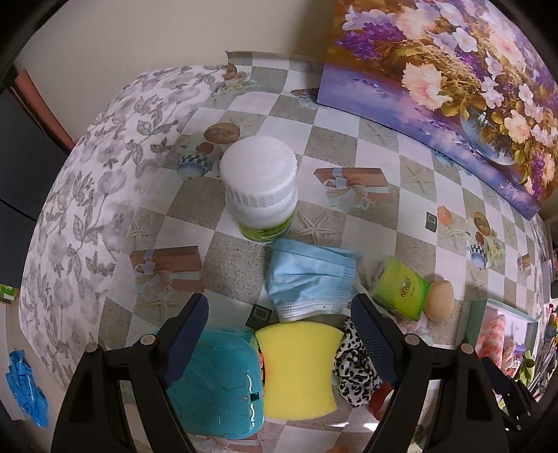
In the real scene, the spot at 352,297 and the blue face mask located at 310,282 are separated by 45 millimetres, point to point.
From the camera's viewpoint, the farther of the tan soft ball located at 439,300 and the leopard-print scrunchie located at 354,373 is the tan soft ball.
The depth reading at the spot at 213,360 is 109 millimetres.
